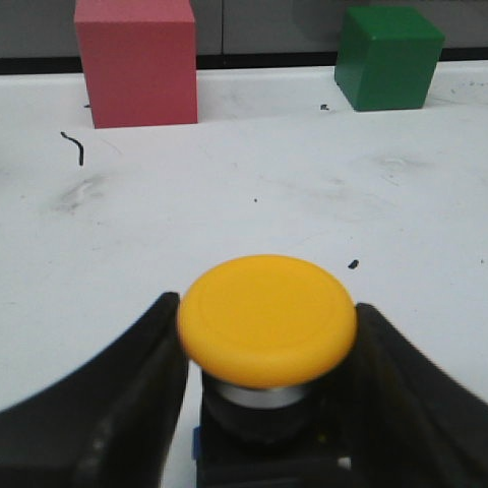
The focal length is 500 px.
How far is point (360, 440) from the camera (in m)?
0.10
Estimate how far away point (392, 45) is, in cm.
29.8
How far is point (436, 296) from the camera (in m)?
0.21
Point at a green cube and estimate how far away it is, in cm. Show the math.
Position in the image: (389, 46)
Edge pixels: (338, 58), (438, 58)
Size in pixels = 438 - 338 = 100 px
Real size ≈ 6.5 cm
Distance from the camera = focal length × real size / size in pixels = 500 × 6.5 / 100 = 32.5 cm
